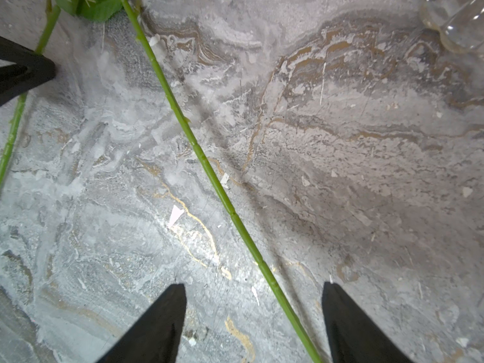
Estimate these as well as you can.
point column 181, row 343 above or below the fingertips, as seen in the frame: Below
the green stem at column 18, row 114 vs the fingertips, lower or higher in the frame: Higher
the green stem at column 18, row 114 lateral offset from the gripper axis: 223 millimeters left
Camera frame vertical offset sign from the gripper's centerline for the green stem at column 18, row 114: Up
